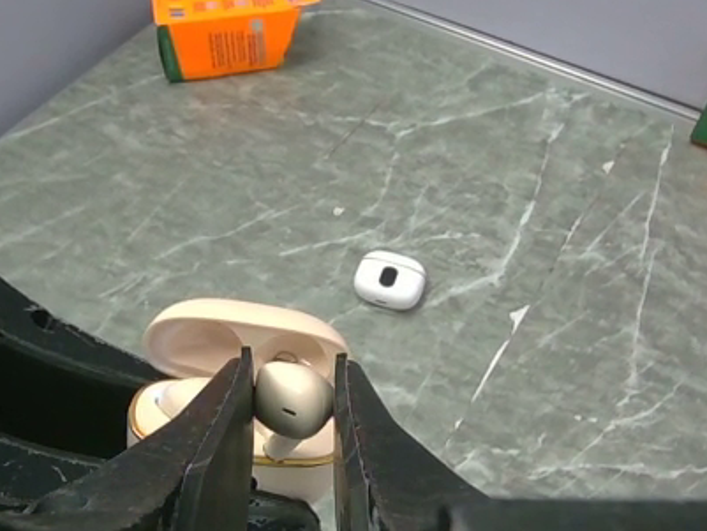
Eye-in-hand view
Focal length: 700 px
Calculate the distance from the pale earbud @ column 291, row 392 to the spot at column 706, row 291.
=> 51.0 cm
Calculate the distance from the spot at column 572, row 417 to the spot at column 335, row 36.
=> 48.0 cm
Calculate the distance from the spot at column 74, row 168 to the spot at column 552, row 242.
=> 43.4 cm
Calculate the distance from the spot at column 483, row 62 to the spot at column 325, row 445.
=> 64.2 cm
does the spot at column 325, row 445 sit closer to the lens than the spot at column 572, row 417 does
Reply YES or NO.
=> YES
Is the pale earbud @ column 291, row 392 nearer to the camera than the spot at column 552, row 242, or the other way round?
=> the pale earbud @ column 291, row 392
